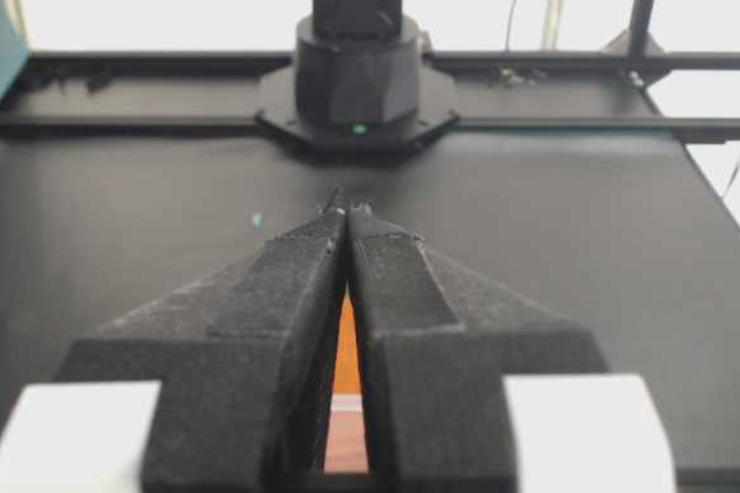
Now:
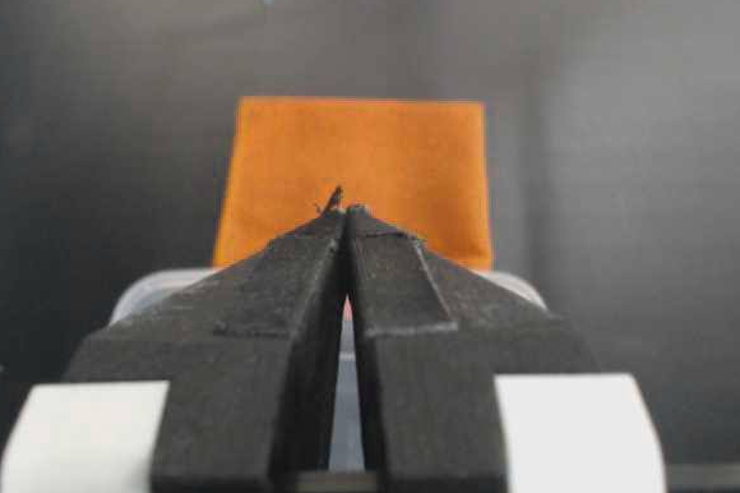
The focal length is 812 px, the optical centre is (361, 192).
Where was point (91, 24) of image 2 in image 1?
[96, 241]
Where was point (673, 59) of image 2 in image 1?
[608, 269]
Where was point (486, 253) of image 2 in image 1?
hidden
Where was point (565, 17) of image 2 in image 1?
[513, 238]
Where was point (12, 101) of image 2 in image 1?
[16, 298]
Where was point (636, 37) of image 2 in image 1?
[575, 253]
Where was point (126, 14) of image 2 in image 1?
[129, 234]
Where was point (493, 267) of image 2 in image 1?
hidden
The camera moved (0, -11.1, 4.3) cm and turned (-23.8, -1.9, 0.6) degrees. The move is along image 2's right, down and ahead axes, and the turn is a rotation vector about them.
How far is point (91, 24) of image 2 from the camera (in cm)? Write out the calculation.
Match in image 1: (96, 241)
Lens distortion: small
Without the rotation = (96, 241) rotated by (23.8, 1.9, -0.6) degrees = (109, -105)
Parallax in y = -105 - 24 = -129 px
Pixels from centre = -105 - 192 = -297 px
Depth = (focal length * move down - pixels from centre * move ahead) / parallax = (812 * (-11.1) - (-297) * 4.3) / (-129) = (-9013.2 - (-1277.1)) / (-129) = -7736.1 / (-129) = 60.0 cm
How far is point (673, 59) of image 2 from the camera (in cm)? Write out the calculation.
Match in image 1: (608, 269)
Lens distortion: small
Without the rotation = (608, 269) rotated by (23.8, 1.9, -0.6) degrees = (650, -82)
Parallax in y = -82 - 59 = -141 px
Pixels from centre = -82 - 192 = -274 px
Depth = (focal length * move down - pixels from centre * move ahead) / parallax = (812 * (-11.1) - (-274) * 4.3) / (-141) = (-9013.2 - (-1178.2)) / (-141) = -7835 / (-141) = 55.6 cm
